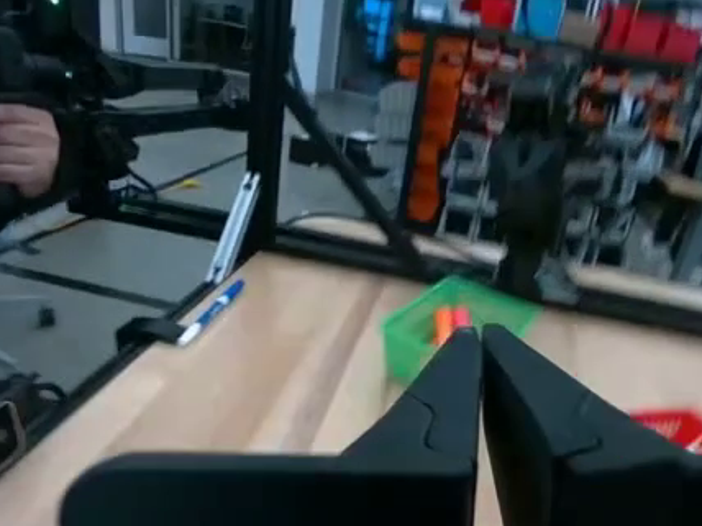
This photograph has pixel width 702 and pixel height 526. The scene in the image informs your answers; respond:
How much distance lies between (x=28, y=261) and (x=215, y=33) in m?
2.81

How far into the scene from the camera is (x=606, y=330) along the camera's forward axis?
2.064 ft

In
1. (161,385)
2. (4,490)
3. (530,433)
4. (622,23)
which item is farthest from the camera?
(622,23)

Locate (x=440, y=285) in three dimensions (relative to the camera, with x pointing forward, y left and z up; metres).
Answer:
(0.562, -0.096, -0.024)

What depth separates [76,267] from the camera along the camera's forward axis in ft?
7.69

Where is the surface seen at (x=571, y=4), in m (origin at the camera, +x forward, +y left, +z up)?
(1.918, -0.841, 0.991)

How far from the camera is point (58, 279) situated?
2236 millimetres

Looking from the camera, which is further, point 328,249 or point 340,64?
point 340,64

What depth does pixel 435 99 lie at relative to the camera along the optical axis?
239.6cm

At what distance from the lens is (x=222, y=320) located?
572 mm

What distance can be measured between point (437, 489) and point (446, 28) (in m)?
2.52

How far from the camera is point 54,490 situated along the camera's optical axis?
14.56 inches

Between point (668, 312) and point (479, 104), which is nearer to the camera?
point (668, 312)

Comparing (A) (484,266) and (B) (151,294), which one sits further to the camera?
(B) (151,294)

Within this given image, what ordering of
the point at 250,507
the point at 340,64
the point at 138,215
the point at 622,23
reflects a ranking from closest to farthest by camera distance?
the point at 250,507
the point at 138,215
the point at 622,23
the point at 340,64

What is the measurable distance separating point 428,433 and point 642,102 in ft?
7.14

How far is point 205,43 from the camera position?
450.7 centimetres

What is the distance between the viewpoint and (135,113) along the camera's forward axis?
2.405ft

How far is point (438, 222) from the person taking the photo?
248.8 cm

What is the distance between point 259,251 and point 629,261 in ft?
6.17

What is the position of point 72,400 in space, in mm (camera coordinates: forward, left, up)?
(445, 213, -107)

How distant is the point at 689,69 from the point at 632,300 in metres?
1.60

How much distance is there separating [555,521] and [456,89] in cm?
245.2
